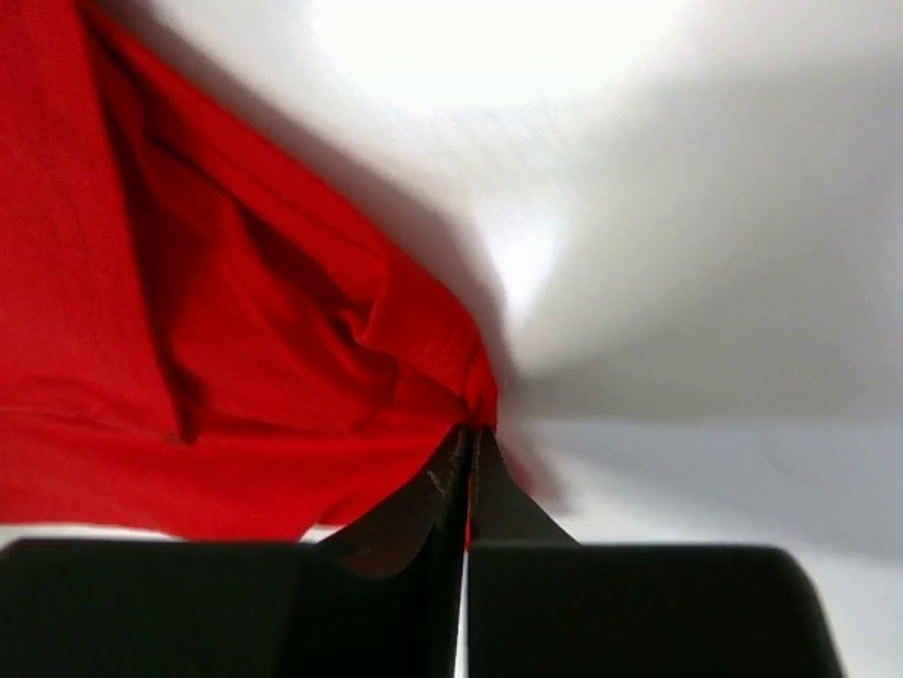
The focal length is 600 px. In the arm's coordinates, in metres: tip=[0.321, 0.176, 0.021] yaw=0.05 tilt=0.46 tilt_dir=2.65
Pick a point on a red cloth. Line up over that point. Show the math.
Red cloth: pixel (224, 334)
Spot straight below the gripper: (486, 417)
Error right in the picture ≈ -0.062 m
Error up in the picture ≈ 0.022 m
Picture right, in the arm's axes = (cos(yaw), sin(yaw)) = (cos(0.05), sin(0.05)) = (0.999, 0.050)
Picture up, in the arm's axes = (-sin(yaw), cos(yaw)) = (-0.050, 0.999)
Move = error right × picture right + error up × picture up = -0.062 × (0.999, 0.050) + 0.022 × (-0.050, 0.999) = (-0.063, 0.019) m
New position = tip + move = (0.321, 0.176) + (-0.063, 0.019) = (0.258, 0.195) m
Length of the move = √((-0.063)² + 0.019²) = 0.066 m
Lined up to begin with (within 0.02 m)? 0.066 ≥ 0.02, so no
